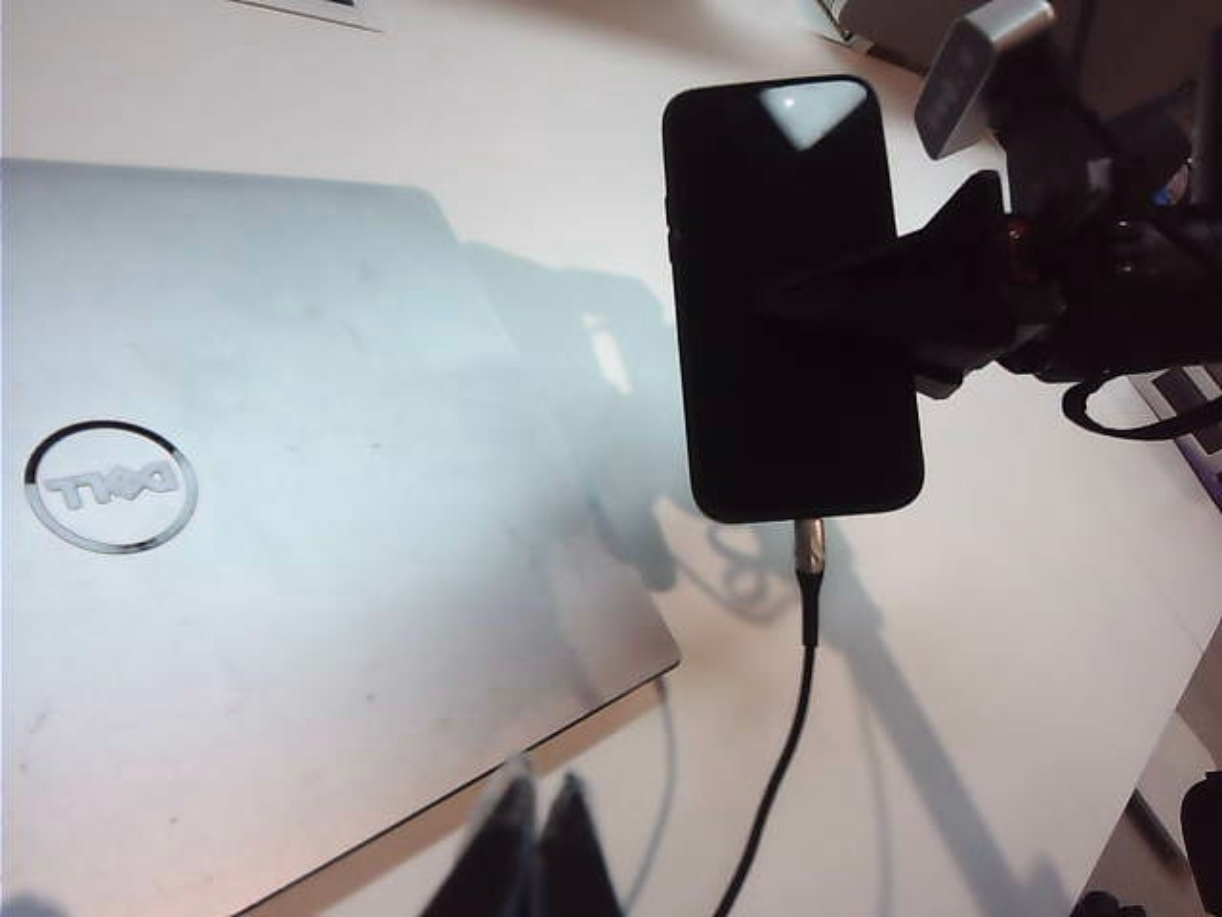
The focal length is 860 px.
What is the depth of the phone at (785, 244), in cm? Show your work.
True size ≈ 16.2 cm
Edges: (771, 83), (810, 517)
Size in pixels = √((810 - 771)² + (517 - 83)²) = 436 px
Depth = focal length · true size / size in pixels = 860 · 16.2 / 436 = 32.0 cm
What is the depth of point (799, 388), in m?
0.30
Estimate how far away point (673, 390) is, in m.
0.44
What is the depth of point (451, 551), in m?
0.29
